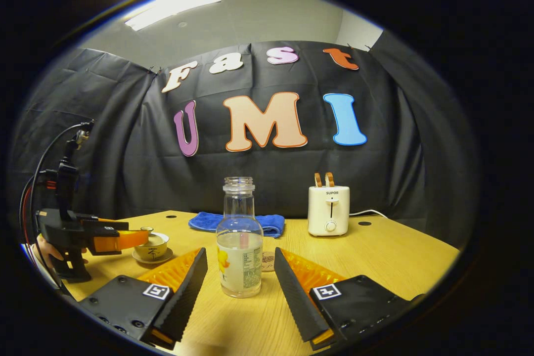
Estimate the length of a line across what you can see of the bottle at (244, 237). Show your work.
True size ≈ 5.2 cm
Edges: (216, 237), (262, 237)
Size in pixels = 262 − 216 = 46 px
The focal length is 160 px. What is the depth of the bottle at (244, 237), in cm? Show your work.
Depth = focal length × true size / size in pixels = 160 × 5.2 / 46 = 18.1 cm
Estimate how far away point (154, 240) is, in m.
0.269
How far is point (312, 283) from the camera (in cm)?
7.8
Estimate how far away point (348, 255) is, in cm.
26.1
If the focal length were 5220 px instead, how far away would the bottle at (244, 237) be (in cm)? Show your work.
Depth = focal length × true size / size in pixels = 5220 × 5.2 / 46 = 590.1 cm
